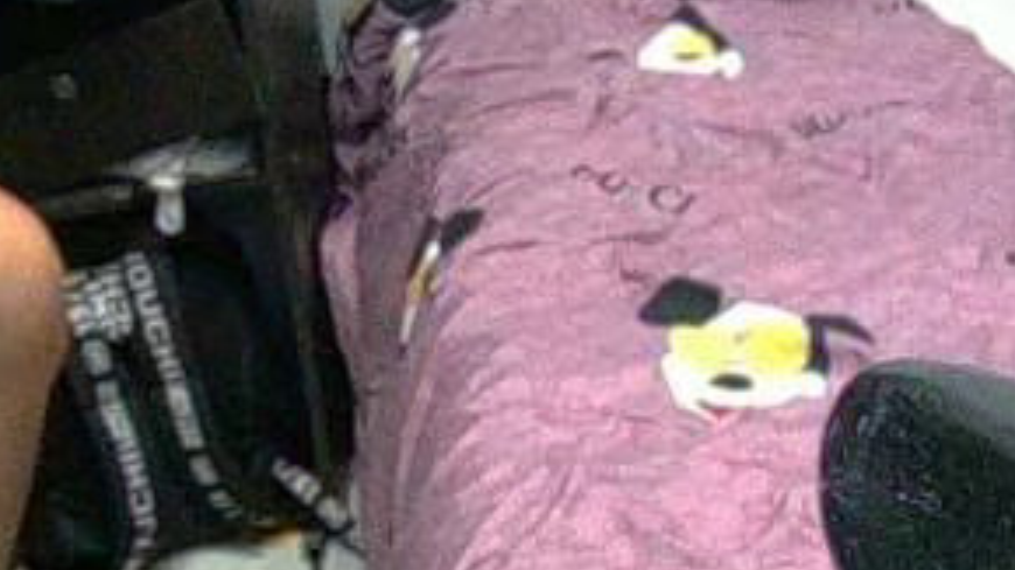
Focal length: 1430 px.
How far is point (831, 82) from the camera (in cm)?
109.1
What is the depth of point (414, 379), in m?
0.915
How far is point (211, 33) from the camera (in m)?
1.151
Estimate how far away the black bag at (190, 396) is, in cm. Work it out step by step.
Actual span ~ 29.4 cm
Edge pixels: (190, 232), (190, 547)
Apparent span = 547 - 232 = 315 px
Depth = focal length * actual span / apparent span = 1430 * 29.4 / 315 = 133.5 cm
